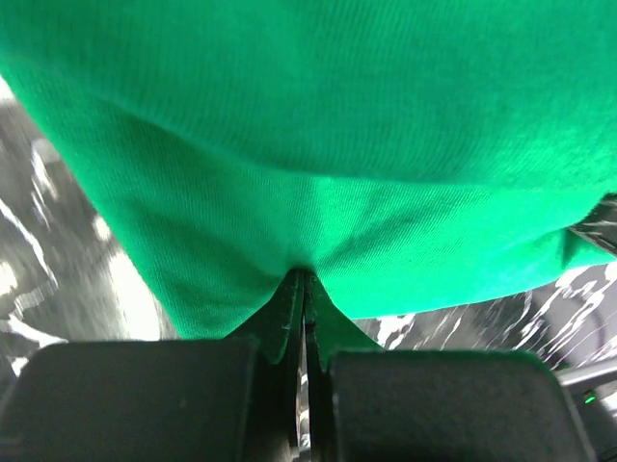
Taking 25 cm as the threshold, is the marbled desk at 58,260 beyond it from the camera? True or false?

False

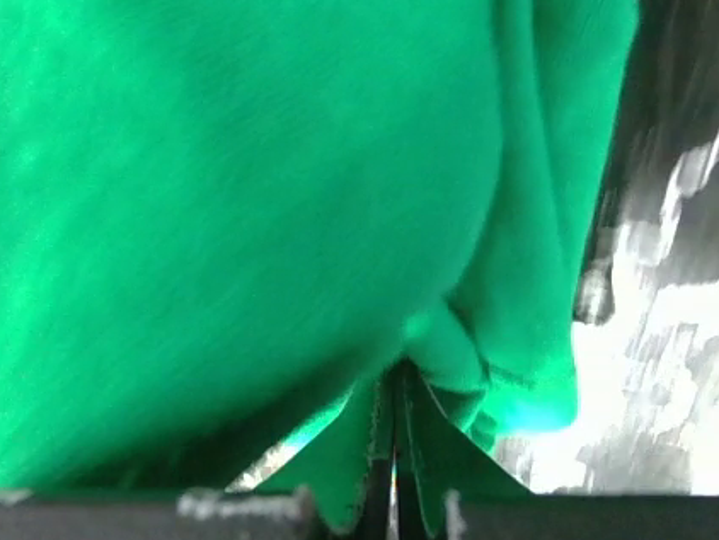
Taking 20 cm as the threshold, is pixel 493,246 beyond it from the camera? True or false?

False

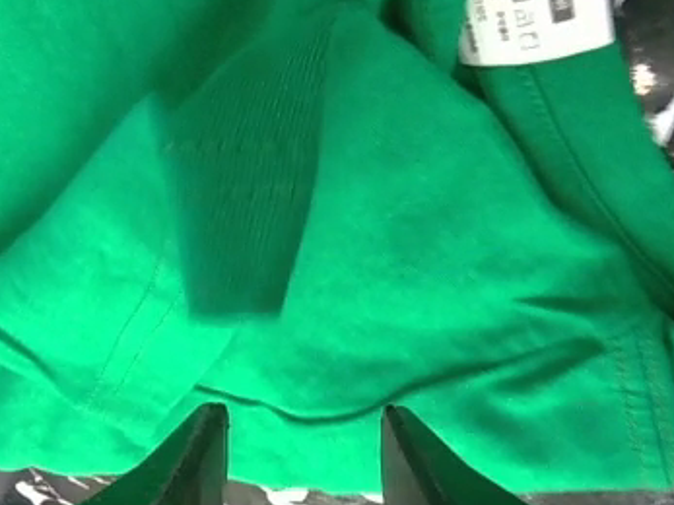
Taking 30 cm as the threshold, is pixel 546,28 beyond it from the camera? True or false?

False

